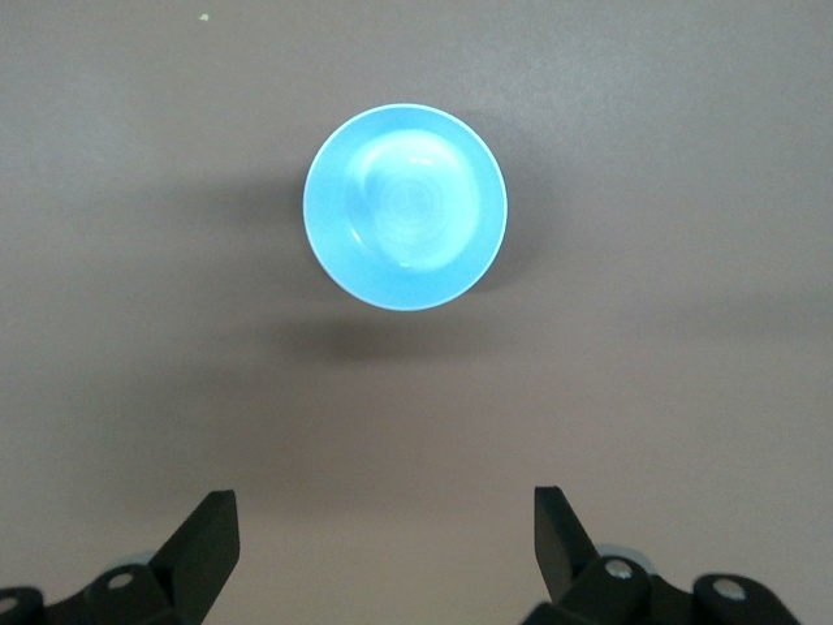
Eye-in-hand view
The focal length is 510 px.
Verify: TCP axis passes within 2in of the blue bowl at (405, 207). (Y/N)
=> N.
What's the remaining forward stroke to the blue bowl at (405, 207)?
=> About 7.1in.
